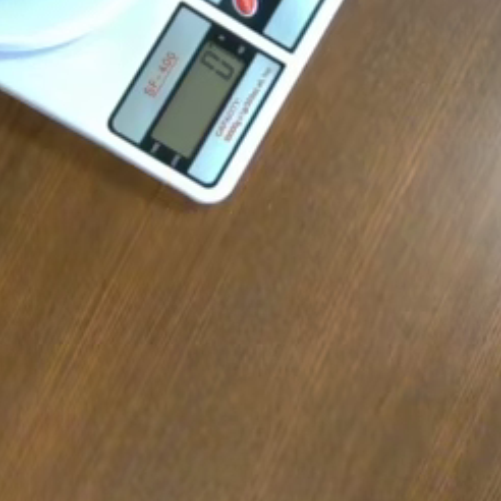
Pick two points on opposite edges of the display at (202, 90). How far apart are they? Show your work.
Physical size ~ 5.2 cm
Edges: (169, 147), (227, 49)
Apparent size = sqrt((227 - 169)**2 + (147 - 49)**2) = 114 px
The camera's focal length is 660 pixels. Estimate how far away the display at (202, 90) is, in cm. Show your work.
Depth = focal length * physical size / apparent size = 660 * 5.2 / 114 = 30.1 cm
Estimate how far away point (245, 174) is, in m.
0.31
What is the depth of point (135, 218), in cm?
31.1
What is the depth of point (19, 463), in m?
0.30
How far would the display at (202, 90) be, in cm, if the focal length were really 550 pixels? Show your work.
Depth = focal length * physical size / apparent size = 550 * 5.2 / 114 = 25.1 cm
